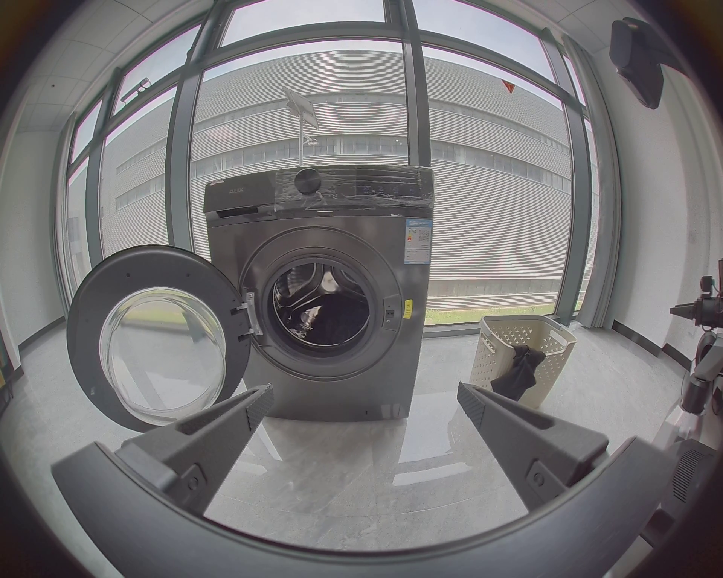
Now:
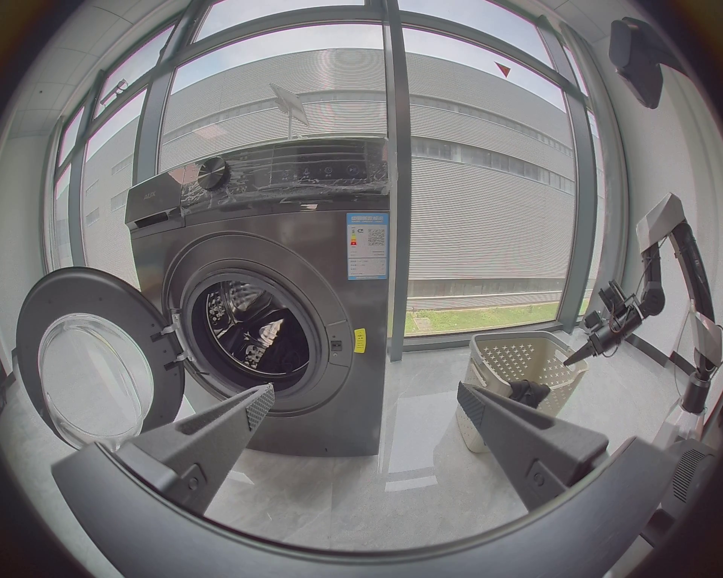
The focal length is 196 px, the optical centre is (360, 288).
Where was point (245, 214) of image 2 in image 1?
[333, 214]
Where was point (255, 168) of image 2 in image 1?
[343, 182]
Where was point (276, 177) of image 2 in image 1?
[360, 190]
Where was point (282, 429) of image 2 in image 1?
[332, 394]
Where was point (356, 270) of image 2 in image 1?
[409, 257]
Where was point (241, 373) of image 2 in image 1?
[299, 345]
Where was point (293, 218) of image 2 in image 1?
[369, 220]
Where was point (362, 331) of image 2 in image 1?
[410, 301]
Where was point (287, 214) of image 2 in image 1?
[364, 216]
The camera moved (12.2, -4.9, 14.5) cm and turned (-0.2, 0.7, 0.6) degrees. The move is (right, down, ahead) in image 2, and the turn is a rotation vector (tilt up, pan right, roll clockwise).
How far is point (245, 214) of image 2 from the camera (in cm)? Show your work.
Match in image 1: (333, 214)
Lens distortion: too large to triangulate
Depth by eye ≈ 28.5 cm
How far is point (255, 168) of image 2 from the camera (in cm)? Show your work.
Match in image 1: (343, 182)
Lens distortion: too large to triangulate
Depth by eye ≈ 26.3 cm
